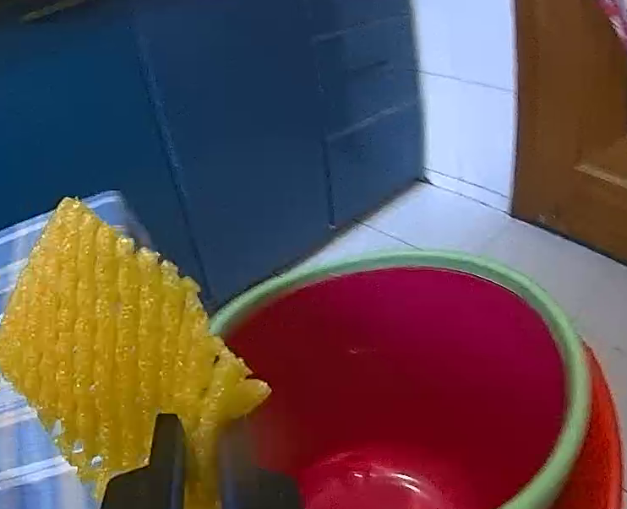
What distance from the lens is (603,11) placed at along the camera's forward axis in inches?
34.56

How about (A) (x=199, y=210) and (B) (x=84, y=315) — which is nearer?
(B) (x=84, y=315)

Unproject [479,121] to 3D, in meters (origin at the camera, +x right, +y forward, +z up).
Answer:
(0.452, 1.306, 0.353)

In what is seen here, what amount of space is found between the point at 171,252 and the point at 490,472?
0.75 metres

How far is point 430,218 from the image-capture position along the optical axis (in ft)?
4.55

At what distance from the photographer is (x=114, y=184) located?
840mm

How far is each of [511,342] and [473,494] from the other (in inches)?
6.95

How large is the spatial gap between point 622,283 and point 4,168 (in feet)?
4.30

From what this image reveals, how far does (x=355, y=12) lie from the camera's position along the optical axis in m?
1.11

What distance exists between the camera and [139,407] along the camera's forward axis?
0.364ft

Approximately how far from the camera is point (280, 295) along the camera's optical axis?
1.254 ft

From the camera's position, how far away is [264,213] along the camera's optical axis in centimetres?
112.4

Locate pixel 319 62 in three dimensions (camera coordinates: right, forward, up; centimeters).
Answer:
(2.7, 108.4, 41.7)

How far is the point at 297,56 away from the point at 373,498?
0.87 metres

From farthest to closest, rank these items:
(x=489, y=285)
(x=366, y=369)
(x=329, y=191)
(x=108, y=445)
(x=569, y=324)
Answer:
(x=329, y=191) → (x=366, y=369) → (x=489, y=285) → (x=569, y=324) → (x=108, y=445)

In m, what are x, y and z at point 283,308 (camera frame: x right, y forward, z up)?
(-0.022, 0.386, -0.040)

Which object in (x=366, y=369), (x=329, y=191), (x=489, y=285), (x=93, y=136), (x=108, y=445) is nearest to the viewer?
(x=108, y=445)

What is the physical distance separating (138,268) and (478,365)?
33.7 centimetres

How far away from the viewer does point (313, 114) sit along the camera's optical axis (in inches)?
44.27

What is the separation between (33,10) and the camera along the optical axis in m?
0.63

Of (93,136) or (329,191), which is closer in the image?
(93,136)

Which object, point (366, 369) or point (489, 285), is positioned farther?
point (366, 369)

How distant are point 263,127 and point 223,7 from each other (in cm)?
26.3
